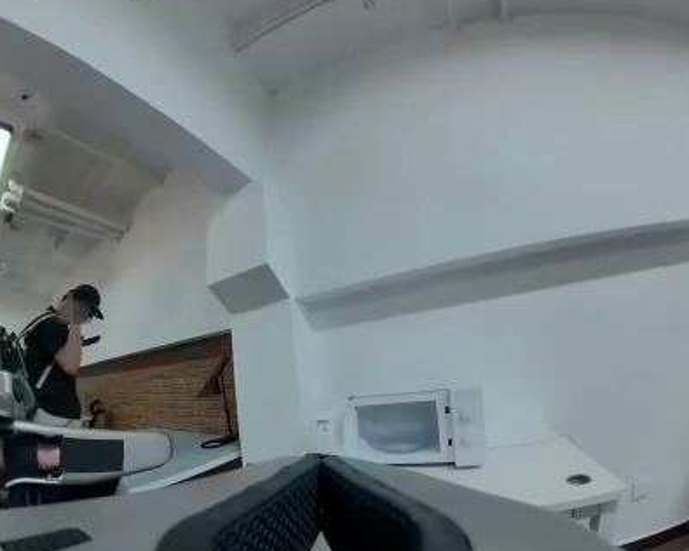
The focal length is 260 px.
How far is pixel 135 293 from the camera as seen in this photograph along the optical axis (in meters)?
1.922

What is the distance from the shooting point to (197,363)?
163.2 cm

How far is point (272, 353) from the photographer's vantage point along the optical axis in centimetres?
117.9

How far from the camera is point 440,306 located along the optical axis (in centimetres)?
113.9

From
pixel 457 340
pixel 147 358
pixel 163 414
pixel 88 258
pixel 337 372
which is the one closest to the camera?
pixel 457 340

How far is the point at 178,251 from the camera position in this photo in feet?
5.828

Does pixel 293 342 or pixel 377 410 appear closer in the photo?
pixel 377 410

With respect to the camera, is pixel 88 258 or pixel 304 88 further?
pixel 88 258

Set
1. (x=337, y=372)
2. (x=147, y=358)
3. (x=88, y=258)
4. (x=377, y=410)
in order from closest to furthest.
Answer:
(x=377, y=410), (x=337, y=372), (x=147, y=358), (x=88, y=258)

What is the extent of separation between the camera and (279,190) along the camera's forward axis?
56.78 inches

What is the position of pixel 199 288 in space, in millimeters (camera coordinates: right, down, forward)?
(-939, 62, 1579)

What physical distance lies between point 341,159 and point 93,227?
2.568 metres

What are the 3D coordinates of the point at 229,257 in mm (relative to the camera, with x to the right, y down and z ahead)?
(-564, -102, 1243)

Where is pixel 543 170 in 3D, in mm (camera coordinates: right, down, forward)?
(827, -469, 964)

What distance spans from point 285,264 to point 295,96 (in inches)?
49.13

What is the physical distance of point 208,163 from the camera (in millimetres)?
1180

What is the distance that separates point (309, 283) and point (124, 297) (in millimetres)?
2017

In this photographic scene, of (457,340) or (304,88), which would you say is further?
(304,88)

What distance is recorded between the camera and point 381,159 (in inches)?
49.69

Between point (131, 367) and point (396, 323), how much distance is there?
2470 millimetres

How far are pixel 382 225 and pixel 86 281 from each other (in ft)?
12.364

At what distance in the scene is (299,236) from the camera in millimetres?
1321

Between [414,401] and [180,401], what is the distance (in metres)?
1.769
